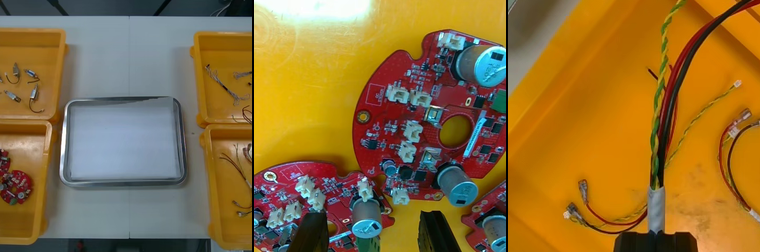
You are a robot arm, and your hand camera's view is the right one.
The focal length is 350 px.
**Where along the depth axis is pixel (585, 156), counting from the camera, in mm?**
318 millimeters.

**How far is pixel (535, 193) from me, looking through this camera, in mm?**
346 millimeters.

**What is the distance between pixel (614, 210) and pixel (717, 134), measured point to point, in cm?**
12.0 centimeters.

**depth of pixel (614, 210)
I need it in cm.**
33.4 centimeters.

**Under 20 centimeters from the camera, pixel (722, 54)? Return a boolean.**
False

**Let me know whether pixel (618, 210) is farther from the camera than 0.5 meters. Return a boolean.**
False

